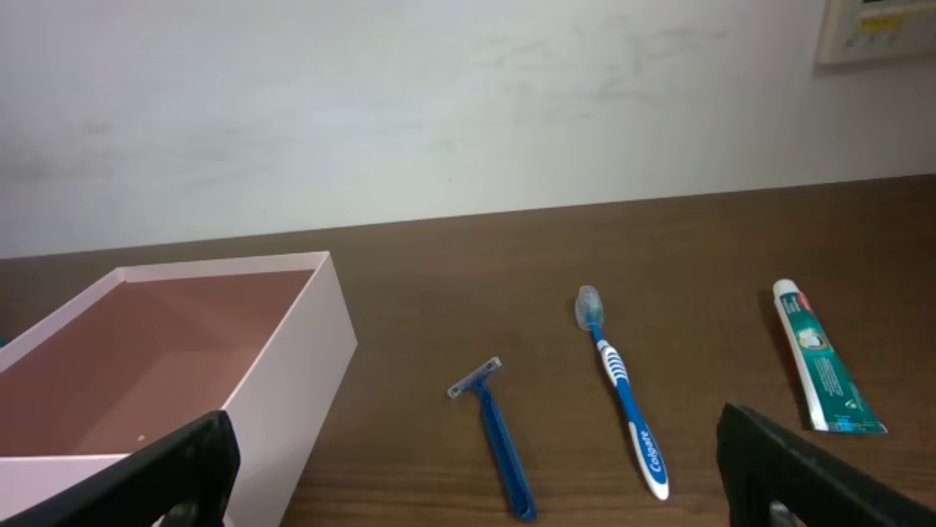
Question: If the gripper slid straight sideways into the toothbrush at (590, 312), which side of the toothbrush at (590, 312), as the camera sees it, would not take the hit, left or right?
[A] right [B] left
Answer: [A]

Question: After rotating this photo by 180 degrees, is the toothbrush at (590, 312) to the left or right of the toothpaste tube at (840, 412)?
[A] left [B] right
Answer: [B]

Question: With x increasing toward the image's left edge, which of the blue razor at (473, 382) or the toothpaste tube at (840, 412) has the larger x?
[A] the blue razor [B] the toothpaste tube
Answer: [A]

